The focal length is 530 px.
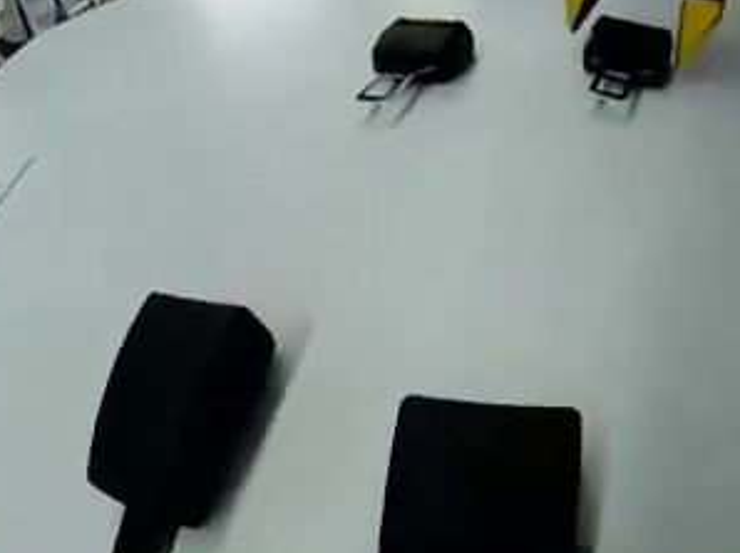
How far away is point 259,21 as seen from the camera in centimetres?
41.9

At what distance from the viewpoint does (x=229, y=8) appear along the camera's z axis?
0.468 meters

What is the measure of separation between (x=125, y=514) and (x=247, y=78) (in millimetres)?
288

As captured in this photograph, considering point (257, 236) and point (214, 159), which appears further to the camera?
point (214, 159)

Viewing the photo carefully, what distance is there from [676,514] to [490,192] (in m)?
0.151

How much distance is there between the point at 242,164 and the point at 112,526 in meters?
0.189

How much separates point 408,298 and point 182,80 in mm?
291

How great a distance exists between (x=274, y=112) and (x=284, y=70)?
55 mm

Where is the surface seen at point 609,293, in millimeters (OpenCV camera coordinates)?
(87, 5, 179)

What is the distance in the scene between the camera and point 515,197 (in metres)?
0.218

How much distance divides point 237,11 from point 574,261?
0.424m

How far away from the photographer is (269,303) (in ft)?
0.691

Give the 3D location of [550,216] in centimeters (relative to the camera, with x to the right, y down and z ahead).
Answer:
(7.3, -2.6, 20.8)

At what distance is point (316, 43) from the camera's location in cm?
35.9

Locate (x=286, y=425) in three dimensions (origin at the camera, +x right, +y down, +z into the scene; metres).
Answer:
(-0.030, 0.050, 0.175)

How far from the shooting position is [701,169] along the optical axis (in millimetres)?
210

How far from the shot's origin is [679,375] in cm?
15.3

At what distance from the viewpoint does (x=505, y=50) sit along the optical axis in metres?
0.303

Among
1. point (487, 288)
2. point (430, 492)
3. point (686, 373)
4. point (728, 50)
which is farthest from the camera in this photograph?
point (728, 50)

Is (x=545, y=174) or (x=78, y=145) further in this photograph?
(x=78, y=145)

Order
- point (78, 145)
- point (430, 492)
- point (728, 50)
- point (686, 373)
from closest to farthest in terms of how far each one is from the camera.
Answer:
point (430, 492)
point (686, 373)
point (728, 50)
point (78, 145)

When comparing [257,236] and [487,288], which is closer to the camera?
[487,288]

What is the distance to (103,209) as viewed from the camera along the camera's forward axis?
11.34 inches
